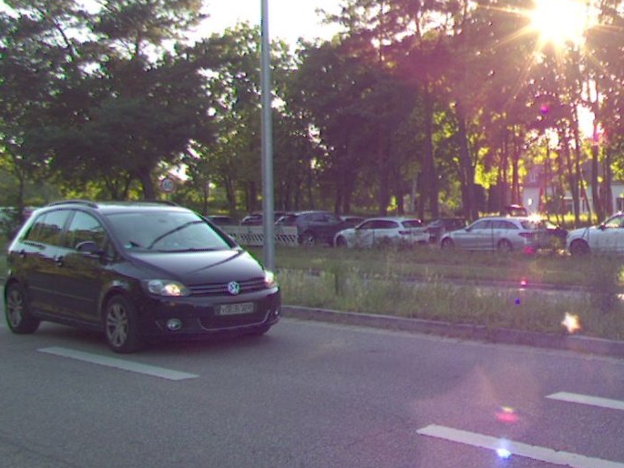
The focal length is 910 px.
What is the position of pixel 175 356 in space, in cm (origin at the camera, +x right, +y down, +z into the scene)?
(-134, 122, 996)

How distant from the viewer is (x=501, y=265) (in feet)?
90.8

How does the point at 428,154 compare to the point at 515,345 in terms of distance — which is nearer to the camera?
the point at 515,345

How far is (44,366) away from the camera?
9.65 metres

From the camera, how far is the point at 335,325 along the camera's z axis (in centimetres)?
1191

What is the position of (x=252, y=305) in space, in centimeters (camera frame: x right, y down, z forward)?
(-59, 75, 1026)

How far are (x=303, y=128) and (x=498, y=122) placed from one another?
1773 cm

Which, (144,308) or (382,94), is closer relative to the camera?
(144,308)

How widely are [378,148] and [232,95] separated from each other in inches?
618

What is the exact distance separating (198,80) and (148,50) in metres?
4.49

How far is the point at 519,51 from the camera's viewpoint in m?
43.5

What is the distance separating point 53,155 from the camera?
39.3 metres

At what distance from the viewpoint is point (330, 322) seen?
39.6 ft

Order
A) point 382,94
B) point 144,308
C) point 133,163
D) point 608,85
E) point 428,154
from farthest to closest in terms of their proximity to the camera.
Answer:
point 428,154 → point 382,94 → point 608,85 → point 133,163 → point 144,308

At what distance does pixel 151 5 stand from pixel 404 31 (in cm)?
1449

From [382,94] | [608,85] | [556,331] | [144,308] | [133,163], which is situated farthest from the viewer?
[382,94]

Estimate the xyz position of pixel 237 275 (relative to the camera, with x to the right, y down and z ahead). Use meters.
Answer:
(-0.78, 0.45, 10.53)

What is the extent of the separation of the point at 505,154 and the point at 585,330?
42.4 meters

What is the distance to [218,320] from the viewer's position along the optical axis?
10.3m

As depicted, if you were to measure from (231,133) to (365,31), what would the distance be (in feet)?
43.9

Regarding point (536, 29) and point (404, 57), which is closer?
point (536, 29)

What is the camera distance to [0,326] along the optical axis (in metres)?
12.5

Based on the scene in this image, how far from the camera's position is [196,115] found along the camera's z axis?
1546 inches
